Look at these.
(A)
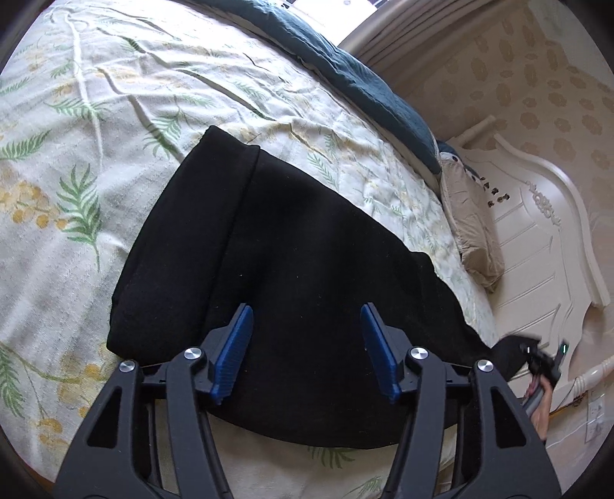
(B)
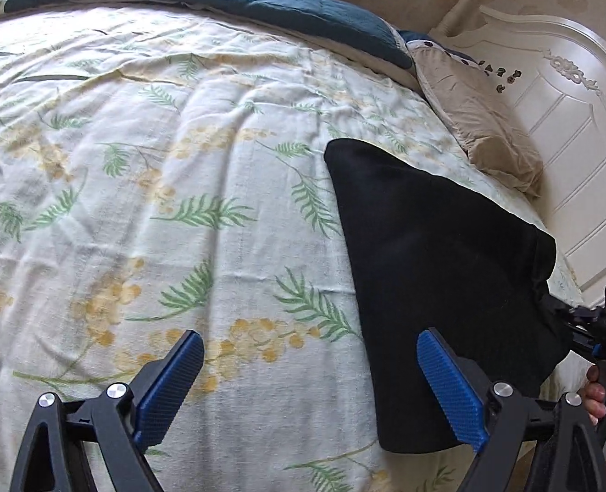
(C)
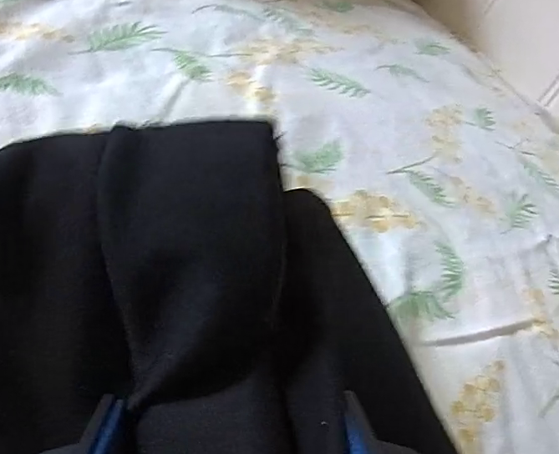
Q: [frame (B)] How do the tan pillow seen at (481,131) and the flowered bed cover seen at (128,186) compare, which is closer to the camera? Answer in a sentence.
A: It looks like the flowered bed cover is nearer.
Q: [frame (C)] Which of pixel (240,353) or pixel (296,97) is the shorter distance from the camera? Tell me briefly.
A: Pixel (240,353).
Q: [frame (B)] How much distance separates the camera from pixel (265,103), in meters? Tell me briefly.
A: 0.294 meters, roughly.
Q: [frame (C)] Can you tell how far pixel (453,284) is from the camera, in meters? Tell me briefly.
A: Somewhere near 0.255 meters.
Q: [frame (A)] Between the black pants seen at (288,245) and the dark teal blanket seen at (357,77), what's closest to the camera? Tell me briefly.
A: the black pants
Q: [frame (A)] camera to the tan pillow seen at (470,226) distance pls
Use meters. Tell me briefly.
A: Depth: 0.656 meters.
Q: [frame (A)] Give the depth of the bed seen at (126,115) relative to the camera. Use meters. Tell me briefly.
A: 0.115 meters, roughly.
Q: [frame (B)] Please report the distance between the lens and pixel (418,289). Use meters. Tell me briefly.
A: 0.169 meters or so.
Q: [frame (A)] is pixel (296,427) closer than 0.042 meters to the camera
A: nope
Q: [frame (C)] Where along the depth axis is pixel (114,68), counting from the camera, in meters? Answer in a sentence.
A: The camera is 0.286 meters from pixel (114,68).
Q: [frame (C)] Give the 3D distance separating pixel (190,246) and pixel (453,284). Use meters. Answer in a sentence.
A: It comes to 0.157 meters.
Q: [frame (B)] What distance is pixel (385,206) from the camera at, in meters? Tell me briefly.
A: Depth: 0.209 meters.
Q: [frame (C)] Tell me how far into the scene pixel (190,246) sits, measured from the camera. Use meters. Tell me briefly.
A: 0.153 meters, roughly.
